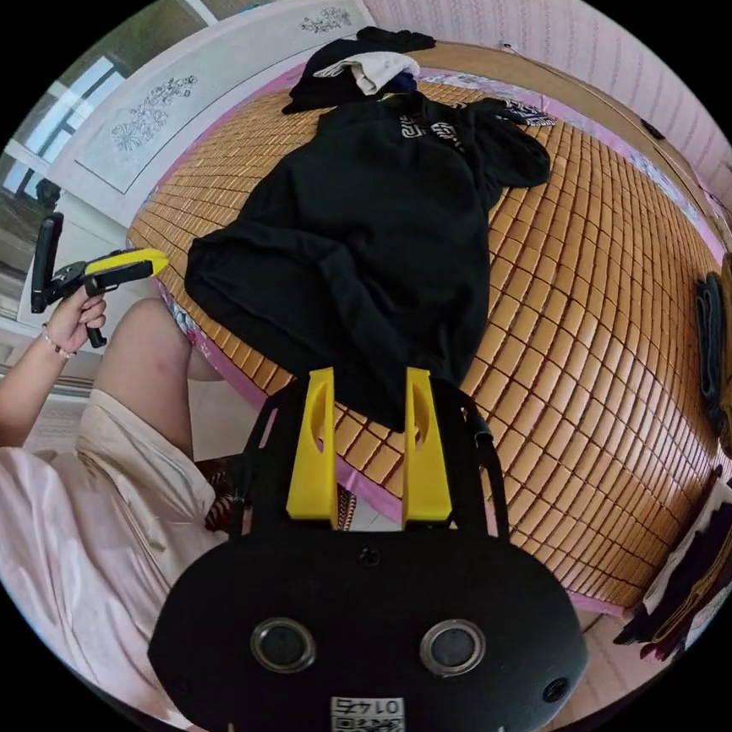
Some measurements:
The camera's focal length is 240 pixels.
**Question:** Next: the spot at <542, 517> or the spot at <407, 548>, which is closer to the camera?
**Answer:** the spot at <407, 548>

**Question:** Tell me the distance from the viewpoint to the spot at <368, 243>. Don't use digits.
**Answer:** two hundred sixty-one millimetres

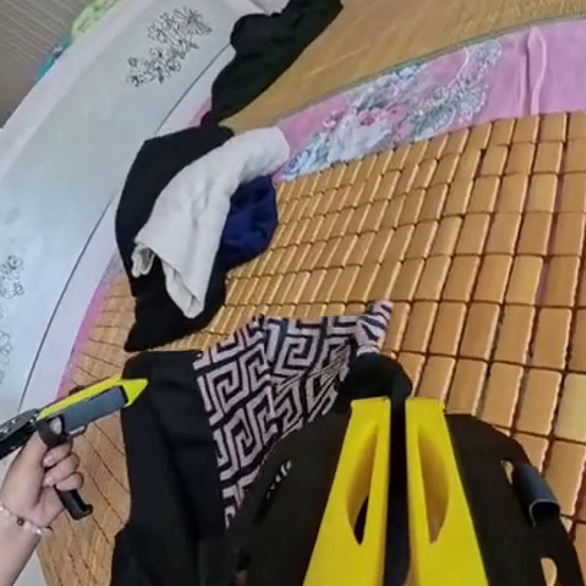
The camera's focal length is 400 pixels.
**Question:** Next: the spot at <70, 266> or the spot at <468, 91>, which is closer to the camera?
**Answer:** the spot at <468, 91>

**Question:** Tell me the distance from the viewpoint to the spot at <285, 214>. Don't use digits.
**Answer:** five hundred forty-two millimetres

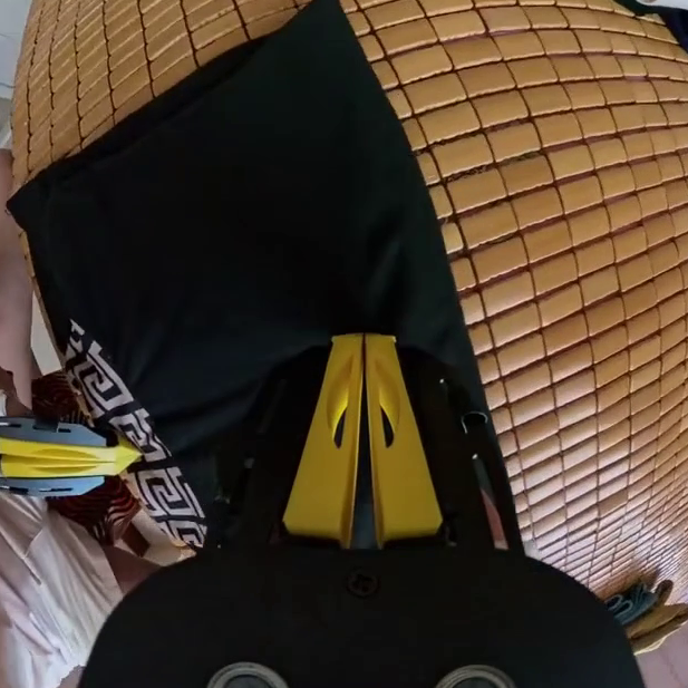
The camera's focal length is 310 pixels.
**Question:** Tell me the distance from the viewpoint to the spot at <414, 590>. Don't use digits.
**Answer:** forty-two millimetres

